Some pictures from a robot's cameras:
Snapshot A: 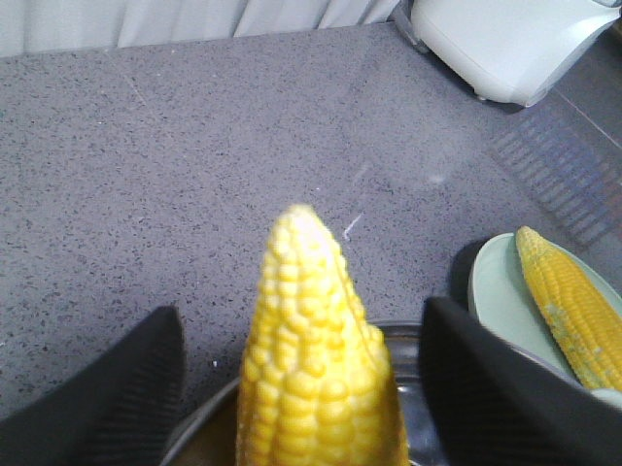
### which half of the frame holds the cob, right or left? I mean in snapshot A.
right

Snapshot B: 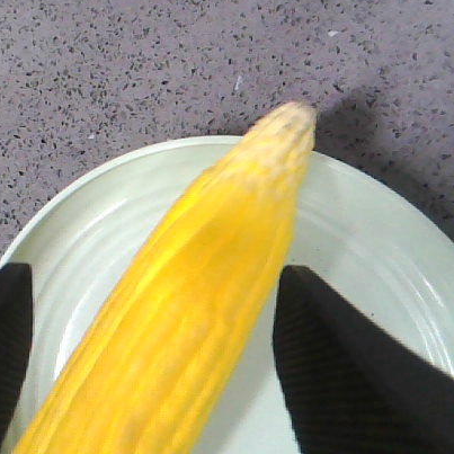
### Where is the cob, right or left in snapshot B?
left

